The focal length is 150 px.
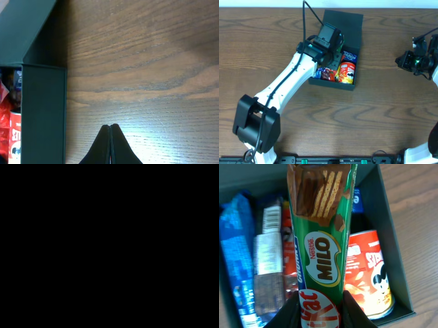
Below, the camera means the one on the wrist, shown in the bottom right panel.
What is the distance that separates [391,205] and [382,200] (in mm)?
94

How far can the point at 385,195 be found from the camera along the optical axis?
0.172 metres

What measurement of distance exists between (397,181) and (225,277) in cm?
29.5

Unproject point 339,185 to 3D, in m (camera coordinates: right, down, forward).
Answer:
(0.004, -0.024, 0.058)

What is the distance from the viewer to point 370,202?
20.1cm

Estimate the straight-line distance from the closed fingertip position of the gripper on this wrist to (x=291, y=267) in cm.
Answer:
7.8

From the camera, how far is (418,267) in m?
0.267

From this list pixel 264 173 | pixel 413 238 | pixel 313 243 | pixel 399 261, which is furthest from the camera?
pixel 413 238

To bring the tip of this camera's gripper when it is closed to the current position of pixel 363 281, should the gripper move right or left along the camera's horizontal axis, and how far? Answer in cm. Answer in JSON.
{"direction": "right", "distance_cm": 4.8}

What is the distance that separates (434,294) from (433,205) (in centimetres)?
15.9

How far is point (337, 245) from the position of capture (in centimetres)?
6.4

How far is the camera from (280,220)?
0.523ft

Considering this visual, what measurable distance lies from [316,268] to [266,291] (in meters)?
0.109

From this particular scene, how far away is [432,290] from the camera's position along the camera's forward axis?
0.272 m

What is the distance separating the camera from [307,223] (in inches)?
2.35

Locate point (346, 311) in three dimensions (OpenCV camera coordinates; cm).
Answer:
(0.8, 3.0, 6.8)

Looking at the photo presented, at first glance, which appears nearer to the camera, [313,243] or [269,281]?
[313,243]

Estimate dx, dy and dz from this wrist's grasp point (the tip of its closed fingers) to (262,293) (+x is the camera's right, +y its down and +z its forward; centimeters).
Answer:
(-6.2, 1.5, 5.4)

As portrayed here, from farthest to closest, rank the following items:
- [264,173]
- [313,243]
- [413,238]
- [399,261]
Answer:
[413,238] → [399,261] → [264,173] → [313,243]

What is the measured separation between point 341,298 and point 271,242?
0.353ft

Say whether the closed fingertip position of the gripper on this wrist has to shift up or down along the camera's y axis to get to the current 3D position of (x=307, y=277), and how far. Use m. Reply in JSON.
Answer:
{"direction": "up", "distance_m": 0.020}

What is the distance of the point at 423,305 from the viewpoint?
268 mm

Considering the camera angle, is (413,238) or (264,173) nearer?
(264,173)

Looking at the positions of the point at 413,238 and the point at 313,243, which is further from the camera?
the point at 413,238

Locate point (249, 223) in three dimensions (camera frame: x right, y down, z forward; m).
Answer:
(-0.085, -0.024, 0.154)

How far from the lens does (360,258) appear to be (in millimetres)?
175
